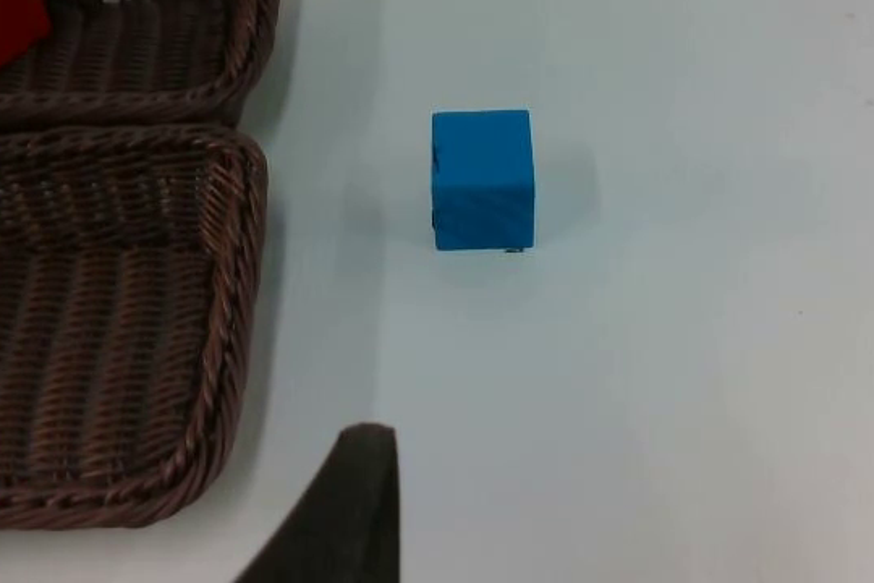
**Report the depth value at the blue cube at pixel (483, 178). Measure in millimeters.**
Maybe 453 mm.

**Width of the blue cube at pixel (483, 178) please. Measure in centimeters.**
The blue cube at pixel (483, 178): about 4.8 cm.

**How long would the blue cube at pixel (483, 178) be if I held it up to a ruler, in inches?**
I make the blue cube at pixel (483, 178) about 2.7 in.

